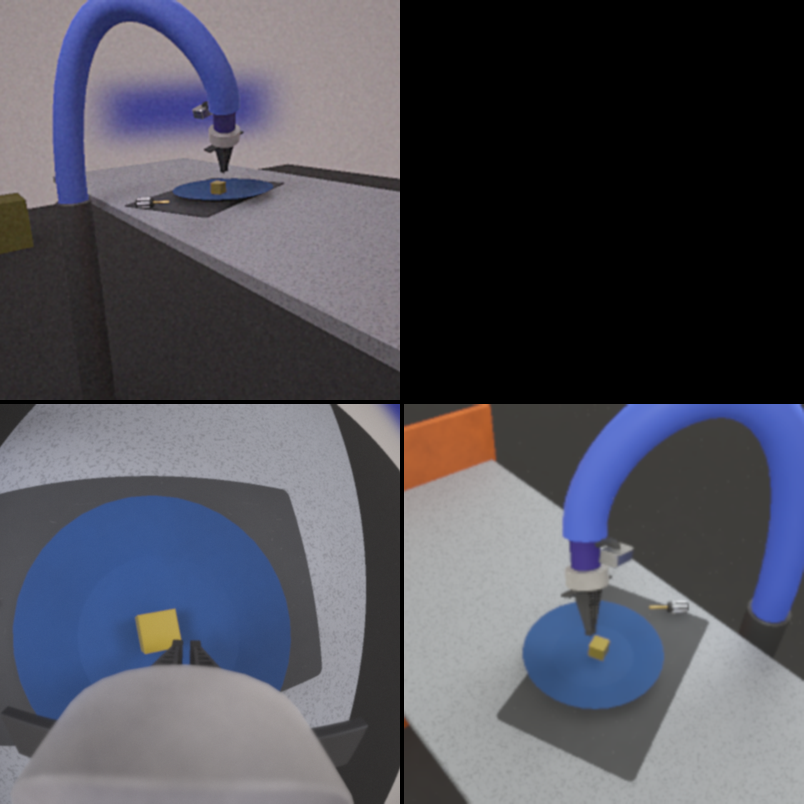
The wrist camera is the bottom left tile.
To be level with the plate, the gripper must still advance 0.06 m.
The separation between the fingertips and the block measures 0.03 m.
In the photo, the plate is found to the left of the gripper.
